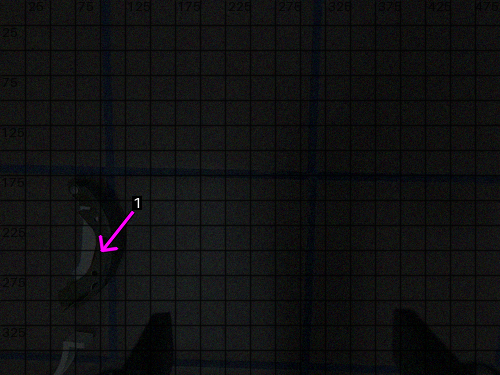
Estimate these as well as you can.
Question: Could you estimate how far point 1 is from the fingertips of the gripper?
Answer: Roughly 31.7 cm.

